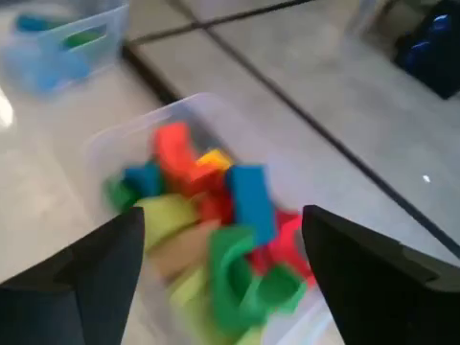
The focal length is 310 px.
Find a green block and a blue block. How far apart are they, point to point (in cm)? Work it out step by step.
Green block: at (170, 214), depth ≈ 24.9 cm
Blue block: at (244, 177), depth ≈ 25.6 cm
Gap in the image plane ≈ 6.7 cm
Depth gap = 25.6 - 24.9 = 0.7 cm
Distance = sqrt(gap in the image plane^2 + depth gap^2) = sqrt(6.7^2 + 0.7^2) = 6.7 cm
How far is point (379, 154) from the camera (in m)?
1.687
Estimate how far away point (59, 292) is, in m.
0.053
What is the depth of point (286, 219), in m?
0.258
